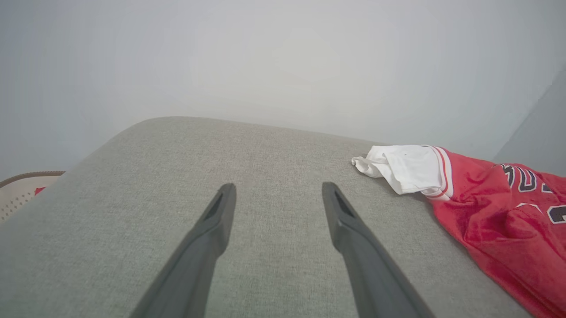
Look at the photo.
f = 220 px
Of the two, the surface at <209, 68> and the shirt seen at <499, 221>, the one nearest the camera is the shirt seen at <499, 221>.
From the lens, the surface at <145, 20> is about 472 mm away.
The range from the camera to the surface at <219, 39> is 498 mm.
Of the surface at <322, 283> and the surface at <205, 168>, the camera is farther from the surface at <205, 168>.
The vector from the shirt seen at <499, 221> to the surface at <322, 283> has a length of 195 mm.
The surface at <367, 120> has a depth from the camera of 625 mm.
